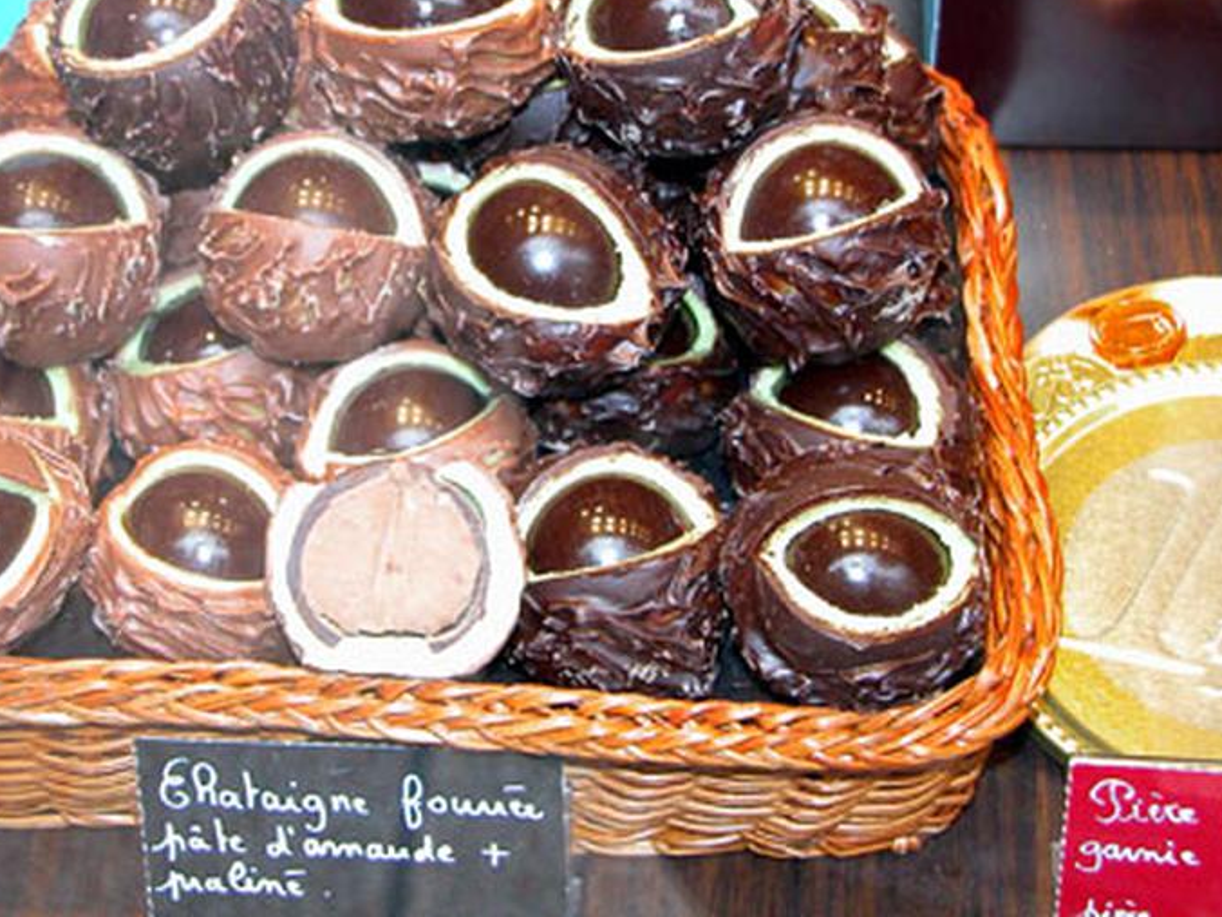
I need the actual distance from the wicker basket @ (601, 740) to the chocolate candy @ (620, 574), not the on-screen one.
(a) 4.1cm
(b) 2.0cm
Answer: a
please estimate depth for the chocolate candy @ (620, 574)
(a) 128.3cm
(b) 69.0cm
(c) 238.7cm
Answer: b
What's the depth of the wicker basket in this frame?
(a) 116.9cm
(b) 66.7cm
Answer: b
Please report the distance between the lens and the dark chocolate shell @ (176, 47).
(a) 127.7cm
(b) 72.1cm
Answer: b
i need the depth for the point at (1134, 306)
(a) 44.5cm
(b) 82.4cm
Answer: b
